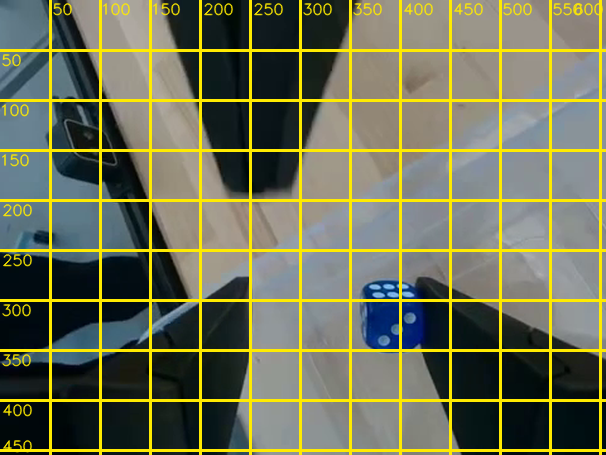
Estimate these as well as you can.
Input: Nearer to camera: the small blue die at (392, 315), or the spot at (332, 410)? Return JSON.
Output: {"result": "small blue die at (392, 315)"}
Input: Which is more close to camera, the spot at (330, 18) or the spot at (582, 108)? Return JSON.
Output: {"result": "spot at (330, 18)"}
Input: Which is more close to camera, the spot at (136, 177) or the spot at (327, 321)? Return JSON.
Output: {"result": "spot at (327, 321)"}
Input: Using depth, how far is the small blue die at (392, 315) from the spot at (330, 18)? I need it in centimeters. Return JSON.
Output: {"result_cm": 7}
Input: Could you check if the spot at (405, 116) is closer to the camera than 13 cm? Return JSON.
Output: {"result": false}
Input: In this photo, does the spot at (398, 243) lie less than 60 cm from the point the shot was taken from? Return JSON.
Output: {"result": true}
